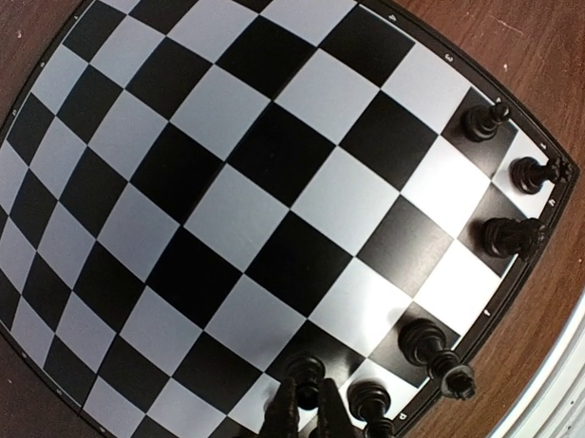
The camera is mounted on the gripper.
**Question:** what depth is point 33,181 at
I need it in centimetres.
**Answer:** About 13.0cm.

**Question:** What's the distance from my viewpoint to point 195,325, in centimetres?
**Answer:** About 12.7cm from the camera.

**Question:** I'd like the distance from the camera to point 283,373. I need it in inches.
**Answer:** Estimated at 4.9in.

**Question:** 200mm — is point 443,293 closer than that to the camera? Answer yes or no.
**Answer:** yes

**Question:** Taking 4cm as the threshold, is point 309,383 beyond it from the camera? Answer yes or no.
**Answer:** yes

